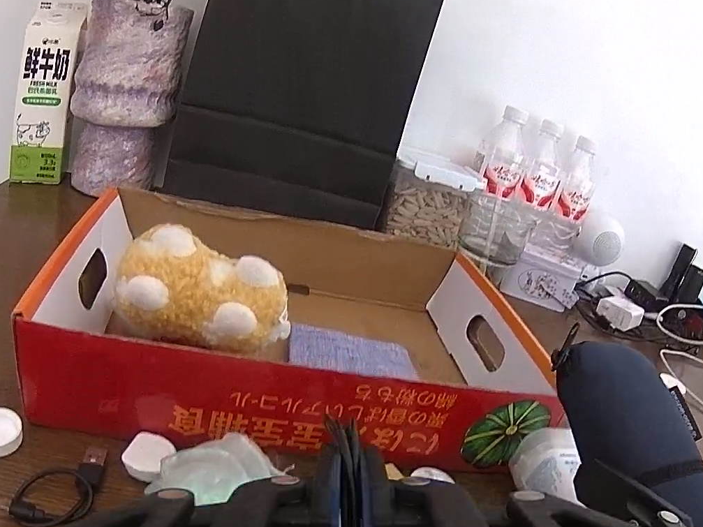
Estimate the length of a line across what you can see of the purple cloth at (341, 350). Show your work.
Actual span: about 10.0 cm
Endpoints: (289, 342), (412, 363)
Apparent span = sqrt((412 - 289)^2 + (363 - 342)^2) = 125 px
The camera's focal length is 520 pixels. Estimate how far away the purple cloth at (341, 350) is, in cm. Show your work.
Distance = focal length * actual span / apparent span = 520 * 10.0 / 125 = 41.6 cm
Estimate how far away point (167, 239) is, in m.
0.270
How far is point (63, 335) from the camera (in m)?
0.224
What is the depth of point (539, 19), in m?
0.589
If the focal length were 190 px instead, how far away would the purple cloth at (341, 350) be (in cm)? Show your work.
Distance = focal length * actual span / apparent span = 190 * 10.0 / 125 = 15.2 cm
